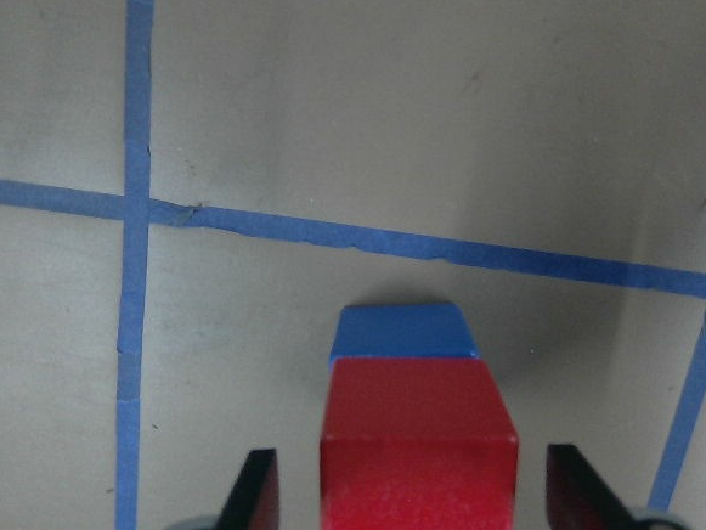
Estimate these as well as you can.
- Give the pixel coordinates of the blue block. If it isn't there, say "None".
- (402, 333)
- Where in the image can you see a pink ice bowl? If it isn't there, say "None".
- None
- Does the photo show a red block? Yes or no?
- yes
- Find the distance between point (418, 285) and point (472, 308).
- 2.4 cm
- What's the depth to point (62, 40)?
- 21.1 cm
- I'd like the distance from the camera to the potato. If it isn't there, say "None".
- None
